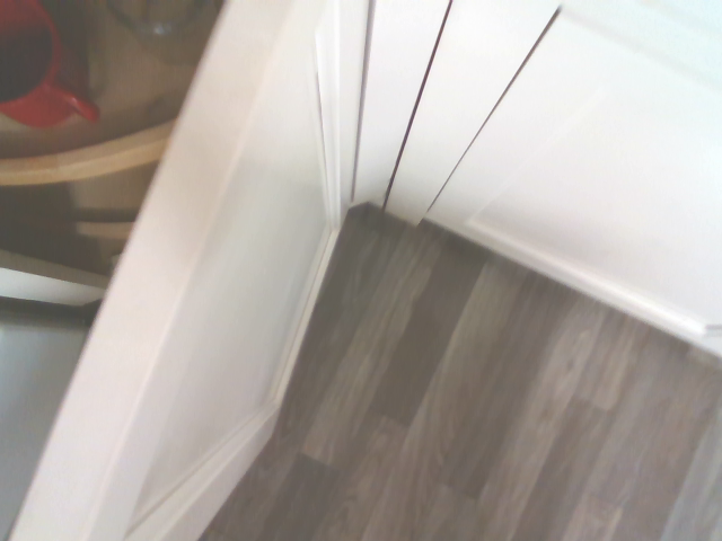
the spot at 203,418 distance from lens:
36.5 centimeters
distance camera to the red cup @ 34,69:
55.9 centimeters
the spot at 168,351 to the red cup @ 34,69 straight line:
45.6 centimeters
